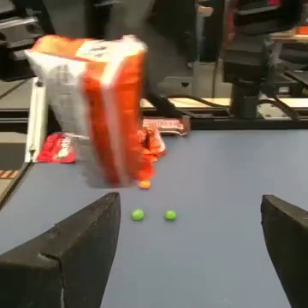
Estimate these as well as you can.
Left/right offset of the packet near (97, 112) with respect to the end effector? Left: 2.8 centimetres.
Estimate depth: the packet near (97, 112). 7.2 centimetres.
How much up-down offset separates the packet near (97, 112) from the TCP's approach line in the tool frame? Up: 4.1 centimetres.
